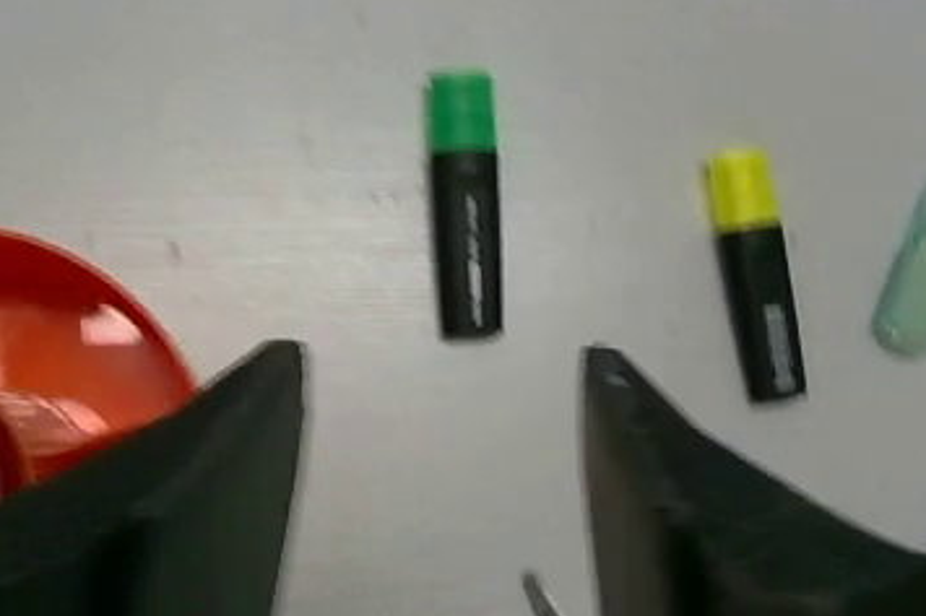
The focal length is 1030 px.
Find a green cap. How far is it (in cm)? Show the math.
Pixel: (459, 97)
Opposite edges: (458, 71), (463, 148)
Apparent size = sqrt((463 - 458)**2 + (148 - 71)**2) = 77 px
Actual size ~ 3.2 cm
Distance = focal length * actual size / apparent size = 1030 * 3.2 / 77 = 42.8 cm
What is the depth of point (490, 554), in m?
0.39
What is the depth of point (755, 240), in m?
0.42
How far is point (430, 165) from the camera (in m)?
0.41
